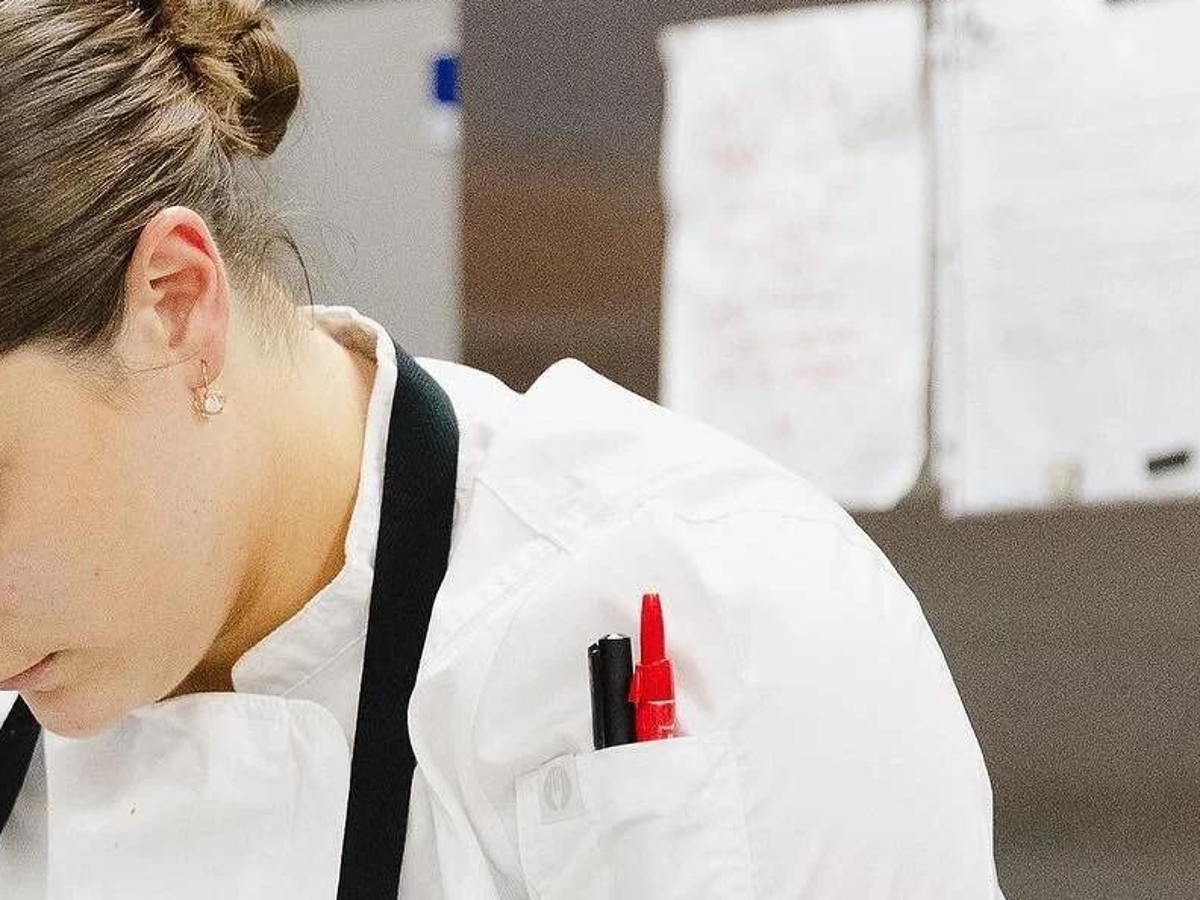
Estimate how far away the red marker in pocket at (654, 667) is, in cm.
194.0
